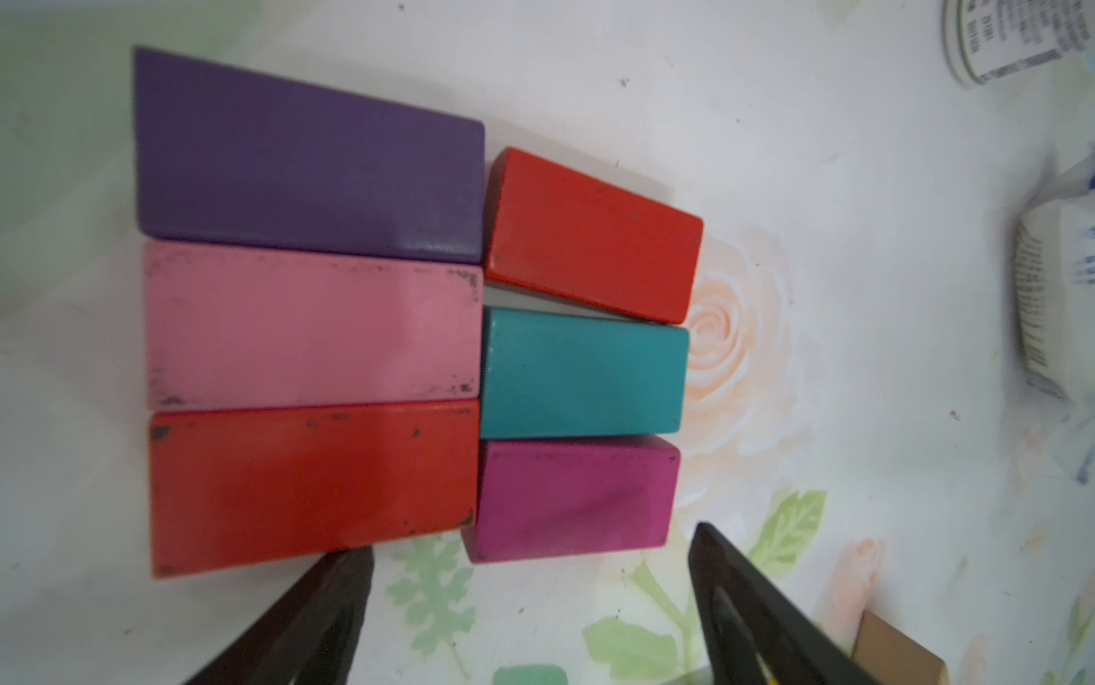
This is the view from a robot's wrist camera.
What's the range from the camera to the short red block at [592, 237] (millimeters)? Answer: Roughly 99mm.
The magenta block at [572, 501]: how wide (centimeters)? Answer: My estimate is 3.0cm.
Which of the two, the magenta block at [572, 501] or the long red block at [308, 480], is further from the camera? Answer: The magenta block.
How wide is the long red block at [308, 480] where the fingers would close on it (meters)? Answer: I'd put it at 0.028m.
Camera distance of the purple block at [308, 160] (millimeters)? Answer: The purple block at [308, 160] sits about 72mm away.
